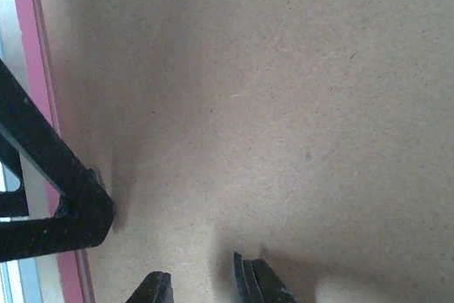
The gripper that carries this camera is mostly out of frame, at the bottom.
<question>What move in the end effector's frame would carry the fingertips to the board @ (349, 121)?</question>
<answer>right 3.2 cm / up 4.3 cm / forward 1.0 cm</answer>
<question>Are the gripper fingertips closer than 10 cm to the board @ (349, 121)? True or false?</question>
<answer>true</answer>
